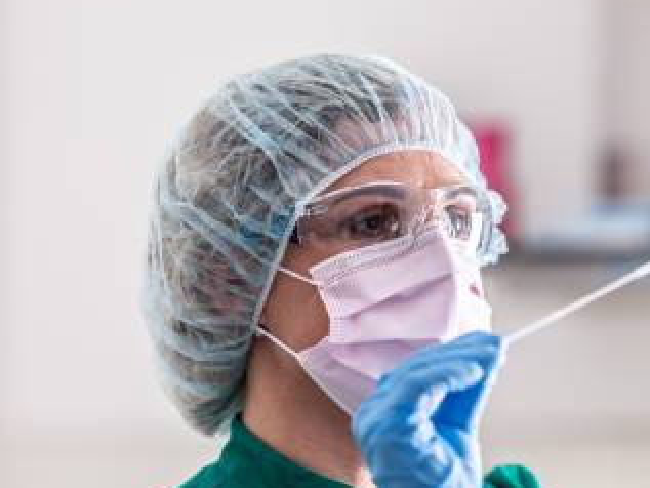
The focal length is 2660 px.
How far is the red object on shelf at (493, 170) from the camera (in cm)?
359.8
